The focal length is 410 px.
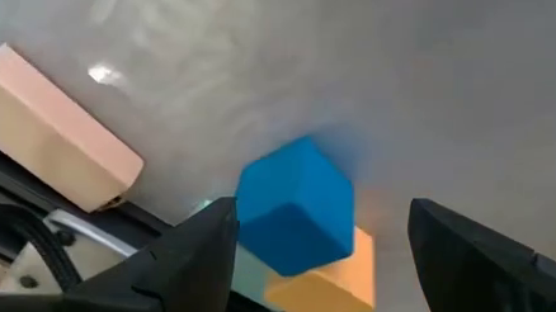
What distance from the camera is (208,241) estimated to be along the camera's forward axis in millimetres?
81

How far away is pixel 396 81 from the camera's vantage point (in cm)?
11.9

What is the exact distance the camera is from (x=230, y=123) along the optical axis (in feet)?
0.458

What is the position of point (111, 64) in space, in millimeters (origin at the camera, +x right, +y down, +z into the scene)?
(-54, -30, 131)

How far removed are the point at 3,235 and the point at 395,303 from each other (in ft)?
0.590

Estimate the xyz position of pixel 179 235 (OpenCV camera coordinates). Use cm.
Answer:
(-2.0, 1.6, 8.2)

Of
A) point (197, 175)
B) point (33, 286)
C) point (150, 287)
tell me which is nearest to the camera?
point (150, 287)

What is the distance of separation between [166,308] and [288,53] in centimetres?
8.0

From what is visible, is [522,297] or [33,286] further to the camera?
[33,286]

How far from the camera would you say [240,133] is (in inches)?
5.59

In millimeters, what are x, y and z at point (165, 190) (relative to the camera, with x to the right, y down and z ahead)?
(-46, 14, 169)

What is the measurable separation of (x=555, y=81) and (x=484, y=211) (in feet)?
0.179

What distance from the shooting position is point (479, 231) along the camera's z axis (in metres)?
0.084

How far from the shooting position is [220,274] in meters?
0.090

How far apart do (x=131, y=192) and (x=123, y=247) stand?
0.076ft

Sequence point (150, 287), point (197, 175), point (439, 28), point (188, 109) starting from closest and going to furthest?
point (150, 287) → point (439, 28) → point (188, 109) → point (197, 175)

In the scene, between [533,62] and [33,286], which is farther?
[33,286]

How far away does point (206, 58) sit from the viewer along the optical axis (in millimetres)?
124

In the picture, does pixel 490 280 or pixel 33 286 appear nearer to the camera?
pixel 490 280

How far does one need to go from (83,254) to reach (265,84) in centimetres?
10.6

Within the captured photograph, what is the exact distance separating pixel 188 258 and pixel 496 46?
9.4cm

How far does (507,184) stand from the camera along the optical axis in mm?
139

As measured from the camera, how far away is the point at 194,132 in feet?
0.475
